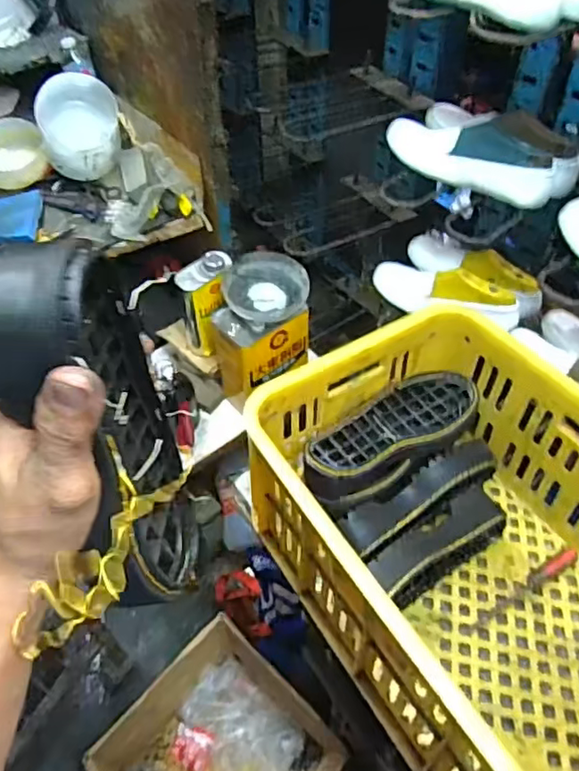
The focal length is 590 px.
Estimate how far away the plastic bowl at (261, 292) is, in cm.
108.6
